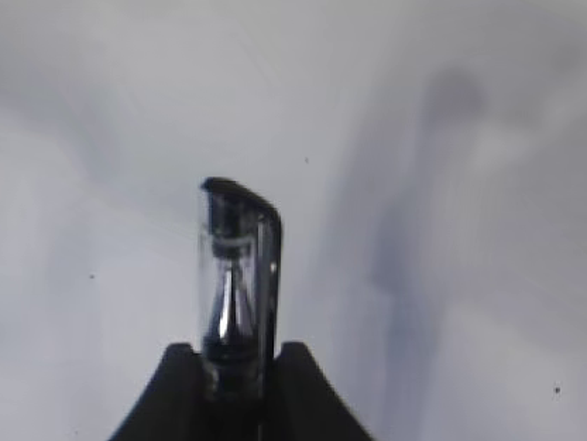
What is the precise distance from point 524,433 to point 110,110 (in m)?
0.131

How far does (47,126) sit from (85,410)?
77 mm

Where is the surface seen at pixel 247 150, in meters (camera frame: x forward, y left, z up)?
(0.169, 0.011, 0.017)

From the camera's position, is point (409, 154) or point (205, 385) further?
point (409, 154)

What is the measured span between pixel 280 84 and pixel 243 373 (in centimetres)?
7.8

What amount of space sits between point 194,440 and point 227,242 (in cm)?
3.0

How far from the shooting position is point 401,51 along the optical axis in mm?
163

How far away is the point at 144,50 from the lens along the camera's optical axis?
16.5 centimetres

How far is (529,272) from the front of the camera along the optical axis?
172mm

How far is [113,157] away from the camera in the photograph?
0.562 feet

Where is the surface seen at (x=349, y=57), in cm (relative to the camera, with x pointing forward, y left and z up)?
(16.4, -1.3, 3.8)

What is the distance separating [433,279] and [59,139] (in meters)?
0.099

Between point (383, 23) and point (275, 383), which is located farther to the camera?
point (383, 23)

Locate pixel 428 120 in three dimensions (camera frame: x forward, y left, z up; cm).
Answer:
(16.6, -3.1, 2.3)

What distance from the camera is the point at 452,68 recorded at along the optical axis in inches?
6.42

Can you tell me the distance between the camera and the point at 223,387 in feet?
0.373

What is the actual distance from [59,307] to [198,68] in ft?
0.239

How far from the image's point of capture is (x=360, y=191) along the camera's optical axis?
170mm

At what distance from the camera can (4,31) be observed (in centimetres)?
16.6

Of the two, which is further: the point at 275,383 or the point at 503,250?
the point at 503,250

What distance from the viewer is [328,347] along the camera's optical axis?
178mm
